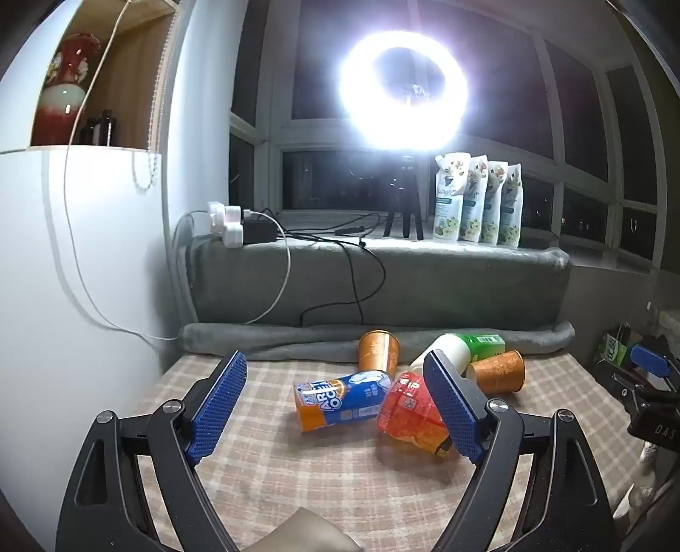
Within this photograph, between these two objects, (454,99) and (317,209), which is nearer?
(454,99)

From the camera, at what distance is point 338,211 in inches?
47.08

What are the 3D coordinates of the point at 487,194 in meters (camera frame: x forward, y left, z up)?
(0.564, -0.390, 0.226)

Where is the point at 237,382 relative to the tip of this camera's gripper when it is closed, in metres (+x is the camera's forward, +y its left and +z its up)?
(-0.031, 0.041, -0.007)

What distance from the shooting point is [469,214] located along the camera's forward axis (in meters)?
0.580

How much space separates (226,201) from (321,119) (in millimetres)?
632

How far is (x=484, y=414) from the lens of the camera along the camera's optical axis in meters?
0.063

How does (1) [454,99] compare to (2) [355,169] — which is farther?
(2) [355,169]

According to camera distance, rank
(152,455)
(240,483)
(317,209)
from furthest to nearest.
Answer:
(317,209), (240,483), (152,455)

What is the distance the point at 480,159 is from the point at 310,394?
63.8 centimetres

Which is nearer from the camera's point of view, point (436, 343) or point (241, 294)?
point (436, 343)

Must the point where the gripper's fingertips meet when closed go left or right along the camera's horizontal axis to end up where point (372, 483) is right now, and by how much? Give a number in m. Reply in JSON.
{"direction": "right", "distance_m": 0.040}

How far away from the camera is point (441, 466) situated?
0.760 ft

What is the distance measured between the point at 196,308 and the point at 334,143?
92.0 centimetres

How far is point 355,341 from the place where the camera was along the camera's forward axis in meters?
0.443

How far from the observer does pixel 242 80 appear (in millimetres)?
803

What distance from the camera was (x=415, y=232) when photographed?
1.709 ft

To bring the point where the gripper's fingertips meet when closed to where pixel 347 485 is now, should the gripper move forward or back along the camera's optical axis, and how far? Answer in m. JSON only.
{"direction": "forward", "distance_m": 0.087}

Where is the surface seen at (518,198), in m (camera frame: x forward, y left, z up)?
(0.531, -0.475, 0.218)

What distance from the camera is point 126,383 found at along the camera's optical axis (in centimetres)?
31.5

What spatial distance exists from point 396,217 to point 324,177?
74.7cm

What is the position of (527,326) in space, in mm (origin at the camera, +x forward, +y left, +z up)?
(462, -426, -99)

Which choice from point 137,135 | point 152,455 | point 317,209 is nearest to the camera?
point 152,455

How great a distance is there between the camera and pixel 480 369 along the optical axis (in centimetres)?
33.0

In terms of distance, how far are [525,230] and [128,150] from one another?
162.4 cm

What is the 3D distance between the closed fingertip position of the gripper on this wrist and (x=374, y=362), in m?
0.248

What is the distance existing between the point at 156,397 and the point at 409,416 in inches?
14.53
